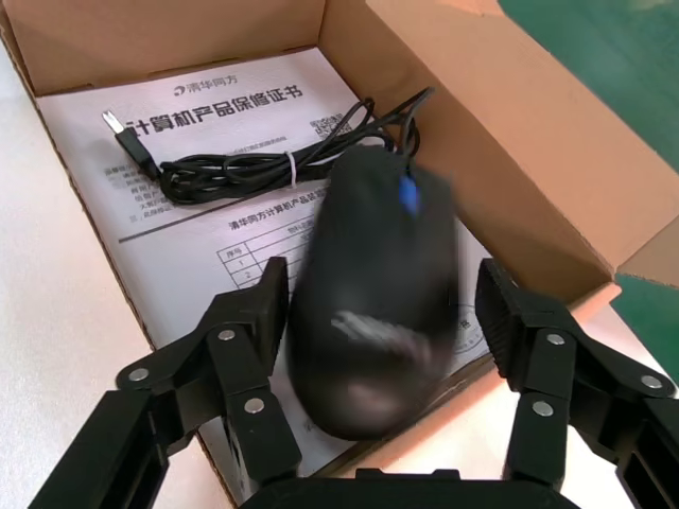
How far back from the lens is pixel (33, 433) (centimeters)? I'd say 18.3 centimeters.
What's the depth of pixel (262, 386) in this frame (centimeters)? Roughly 9.5 centimeters from the viewpoint.
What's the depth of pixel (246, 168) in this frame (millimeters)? Depth: 234 millimeters.
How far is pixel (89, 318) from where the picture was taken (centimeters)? Its depth is about 21.1 centimeters.
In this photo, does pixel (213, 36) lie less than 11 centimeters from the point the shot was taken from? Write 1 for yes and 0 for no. 0
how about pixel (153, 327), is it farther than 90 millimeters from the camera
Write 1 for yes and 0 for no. 1
